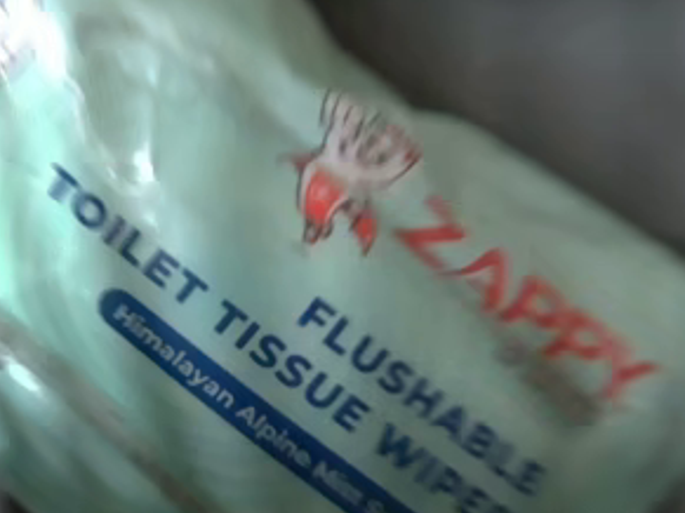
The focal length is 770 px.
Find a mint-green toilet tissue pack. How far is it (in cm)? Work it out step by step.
Position in the image: (323, 365)
Edges: (15, 496), (336, 48)
Apparent size = sqrt((336 - 15)^2 + (496 - 48)^2) = 551 px
Real size: about 6.6 cm
Depth = focal length * real size / apparent size = 770 * 6.6 / 551 = 9.2 cm
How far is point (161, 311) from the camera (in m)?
0.08
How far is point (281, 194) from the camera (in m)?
0.08
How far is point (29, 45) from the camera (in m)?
0.08
